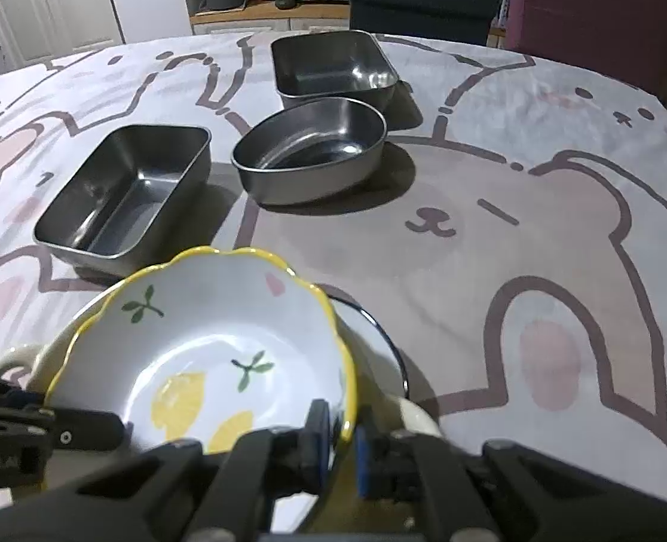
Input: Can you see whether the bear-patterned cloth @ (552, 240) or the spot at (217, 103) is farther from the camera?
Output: Farther: the spot at (217, 103)
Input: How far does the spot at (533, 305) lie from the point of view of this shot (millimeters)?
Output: I'd estimate 267 millimeters.
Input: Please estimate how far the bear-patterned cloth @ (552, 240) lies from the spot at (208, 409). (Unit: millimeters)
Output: It comes to 261 millimeters.
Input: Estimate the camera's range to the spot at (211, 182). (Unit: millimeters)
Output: Around 349 millimeters.
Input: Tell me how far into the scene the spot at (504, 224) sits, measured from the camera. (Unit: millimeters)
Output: Estimated at 310 millimeters.
